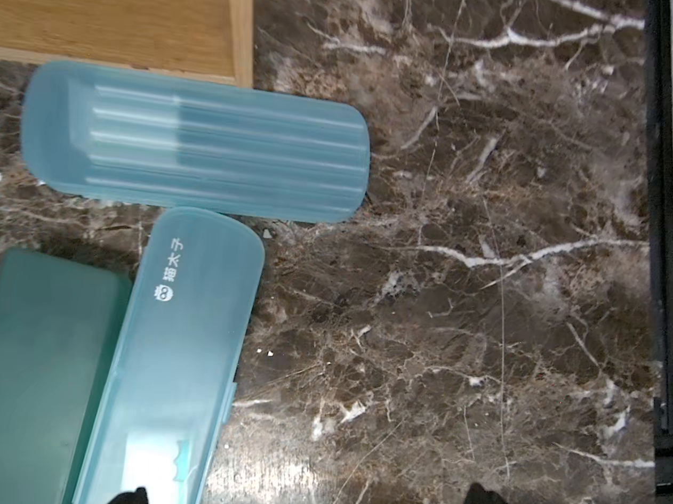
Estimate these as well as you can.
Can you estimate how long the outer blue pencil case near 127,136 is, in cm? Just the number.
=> 21.3
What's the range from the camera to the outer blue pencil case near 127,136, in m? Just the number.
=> 0.223
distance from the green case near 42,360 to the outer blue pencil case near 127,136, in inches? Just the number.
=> 5.3
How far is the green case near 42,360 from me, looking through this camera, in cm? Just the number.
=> 20.9
